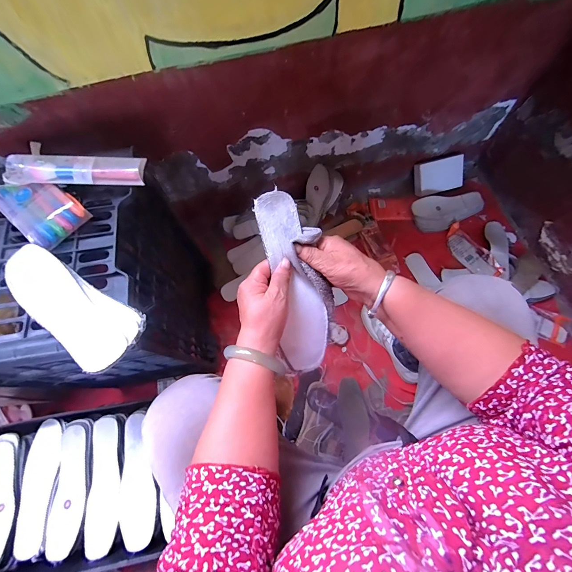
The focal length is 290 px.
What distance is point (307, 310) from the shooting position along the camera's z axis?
0.384 metres

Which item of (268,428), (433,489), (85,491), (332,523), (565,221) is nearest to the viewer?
(433,489)

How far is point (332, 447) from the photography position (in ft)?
2.357

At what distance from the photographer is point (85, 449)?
628mm

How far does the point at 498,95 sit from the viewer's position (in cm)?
78.8

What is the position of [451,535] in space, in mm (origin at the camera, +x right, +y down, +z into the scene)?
(108, 161, 191)

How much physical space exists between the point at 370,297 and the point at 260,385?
16.2 centimetres

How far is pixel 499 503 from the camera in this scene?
20.8 cm

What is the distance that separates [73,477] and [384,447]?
631mm

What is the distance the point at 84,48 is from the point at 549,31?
0.939 metres

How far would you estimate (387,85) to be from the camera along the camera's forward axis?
660 millimetres

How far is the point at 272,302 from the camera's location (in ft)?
1.094

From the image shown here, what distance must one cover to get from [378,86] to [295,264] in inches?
21.92

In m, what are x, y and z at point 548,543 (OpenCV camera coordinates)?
(0.156, 0.153, 0.174)

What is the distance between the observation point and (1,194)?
1.490 feet

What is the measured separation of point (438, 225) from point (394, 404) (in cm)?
57.9

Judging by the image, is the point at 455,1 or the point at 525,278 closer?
the point at 455,1

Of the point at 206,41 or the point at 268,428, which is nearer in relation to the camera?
the point at 268,428

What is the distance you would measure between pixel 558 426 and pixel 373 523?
176mm

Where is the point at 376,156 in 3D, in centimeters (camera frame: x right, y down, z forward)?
(27.7, -39.2, 87.6)

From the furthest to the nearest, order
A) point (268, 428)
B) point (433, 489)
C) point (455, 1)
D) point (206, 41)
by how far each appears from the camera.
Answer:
point (455, 1) > point (206, 41) > point (268, 428) > point (433, 489)

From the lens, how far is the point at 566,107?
2.334 ft

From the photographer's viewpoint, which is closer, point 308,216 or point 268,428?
point 268,428
